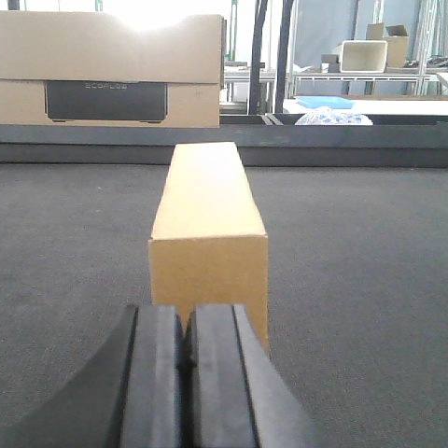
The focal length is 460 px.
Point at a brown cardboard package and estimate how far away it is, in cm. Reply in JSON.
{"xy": [208, 243], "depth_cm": 20.0}
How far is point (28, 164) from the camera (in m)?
0.979
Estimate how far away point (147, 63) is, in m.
0.933
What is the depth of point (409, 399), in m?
0.328
